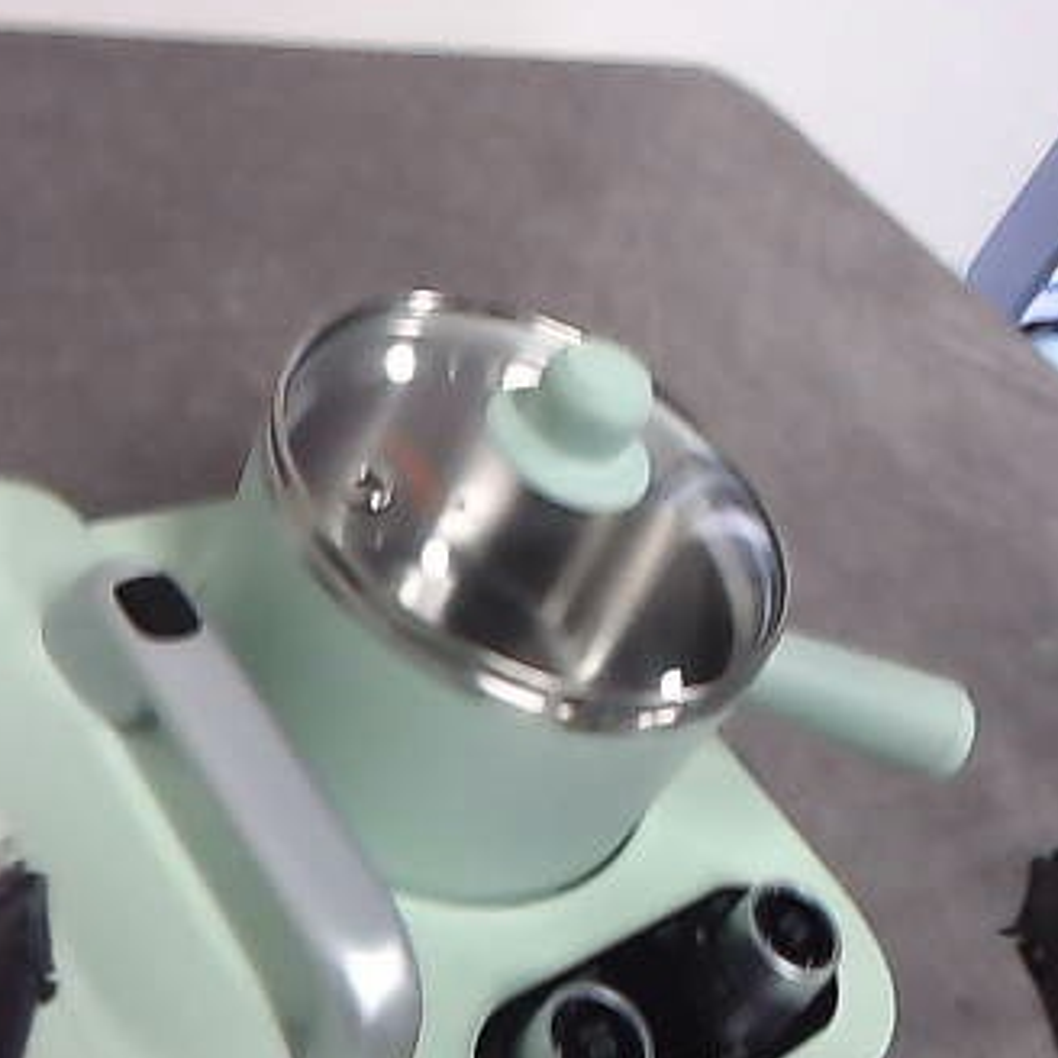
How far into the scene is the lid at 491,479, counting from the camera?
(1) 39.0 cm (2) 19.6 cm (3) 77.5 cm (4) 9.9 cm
1
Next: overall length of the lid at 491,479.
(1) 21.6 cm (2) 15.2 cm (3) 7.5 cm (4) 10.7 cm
2
